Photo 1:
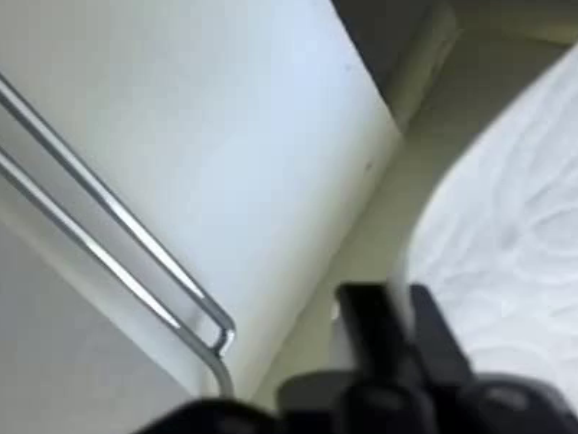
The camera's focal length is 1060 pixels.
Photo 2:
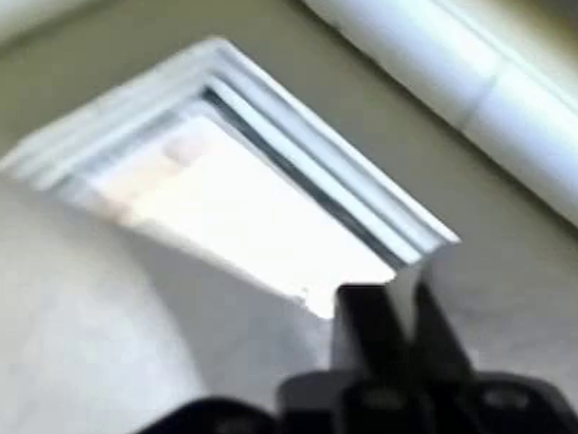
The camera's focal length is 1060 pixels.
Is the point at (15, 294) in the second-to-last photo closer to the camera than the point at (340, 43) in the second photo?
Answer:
yes
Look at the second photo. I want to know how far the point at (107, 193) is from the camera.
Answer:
39.3 cm
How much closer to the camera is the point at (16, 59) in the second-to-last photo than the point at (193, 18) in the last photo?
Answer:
9.5 cm
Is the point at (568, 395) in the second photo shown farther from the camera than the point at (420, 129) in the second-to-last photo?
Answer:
no
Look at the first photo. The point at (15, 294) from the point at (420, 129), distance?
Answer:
36.1 cm
